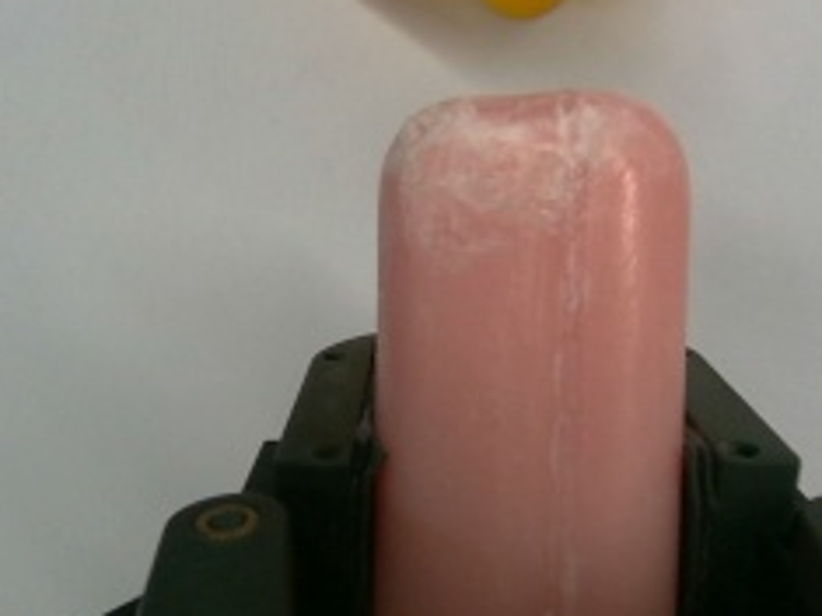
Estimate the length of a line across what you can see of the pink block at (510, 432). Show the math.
Actual span ~ 3.0 cm
Endpoints: (379, 430), (680, 436)
Apparent span = sqrt((680 - 379)**2 + (436 - 430)**2) = 301 px
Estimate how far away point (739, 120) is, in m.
0.207
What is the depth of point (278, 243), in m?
0.206
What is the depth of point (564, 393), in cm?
7.1
